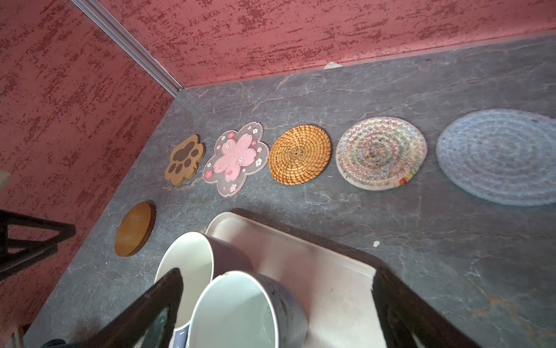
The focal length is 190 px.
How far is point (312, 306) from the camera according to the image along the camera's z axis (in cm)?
21.8

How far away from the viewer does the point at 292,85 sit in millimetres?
410

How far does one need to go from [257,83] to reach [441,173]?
392 mm

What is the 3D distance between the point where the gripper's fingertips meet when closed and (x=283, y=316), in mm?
71

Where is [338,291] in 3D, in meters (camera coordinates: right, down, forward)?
(0.070, 0.126, 0.213)

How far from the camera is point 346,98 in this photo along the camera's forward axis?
33.1cm

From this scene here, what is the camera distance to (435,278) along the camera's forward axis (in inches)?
7.33

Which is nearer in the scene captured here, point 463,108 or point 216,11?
point 463,108

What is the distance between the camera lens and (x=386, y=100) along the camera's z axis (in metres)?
0.294

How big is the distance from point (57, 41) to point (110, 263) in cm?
51.9

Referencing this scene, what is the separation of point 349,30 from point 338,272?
36.0 centimetres

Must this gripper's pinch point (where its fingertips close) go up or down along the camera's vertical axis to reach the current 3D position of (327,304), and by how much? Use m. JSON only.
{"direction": "down", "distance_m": 0.088}

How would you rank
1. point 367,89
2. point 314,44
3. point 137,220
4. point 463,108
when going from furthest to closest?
point 137,220 → point 314,44 → point 367,89 → point 463,108

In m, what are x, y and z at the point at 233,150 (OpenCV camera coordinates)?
(-0.083, -0.036, 0.401)

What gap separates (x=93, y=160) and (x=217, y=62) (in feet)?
1.442

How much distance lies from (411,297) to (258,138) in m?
0.336

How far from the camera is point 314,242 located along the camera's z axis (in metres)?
0.251

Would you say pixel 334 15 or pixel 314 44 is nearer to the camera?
pixel 334 15

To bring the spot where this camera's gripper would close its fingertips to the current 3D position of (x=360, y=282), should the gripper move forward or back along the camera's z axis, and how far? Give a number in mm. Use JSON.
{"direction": "forward", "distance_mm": 113}

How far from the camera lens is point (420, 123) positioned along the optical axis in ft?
0.840

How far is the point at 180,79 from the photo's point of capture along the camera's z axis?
68.5 cm

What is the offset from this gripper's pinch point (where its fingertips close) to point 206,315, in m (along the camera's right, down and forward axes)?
(-0.058, 0.070, 0.077)

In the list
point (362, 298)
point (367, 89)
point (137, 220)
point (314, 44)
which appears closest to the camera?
point (362, 298)

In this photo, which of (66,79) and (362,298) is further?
(66,79)

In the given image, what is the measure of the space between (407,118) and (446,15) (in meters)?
0.152

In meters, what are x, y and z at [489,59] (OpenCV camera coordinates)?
(0.278, -0.132, 0.252)

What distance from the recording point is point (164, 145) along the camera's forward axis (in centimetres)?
54.7
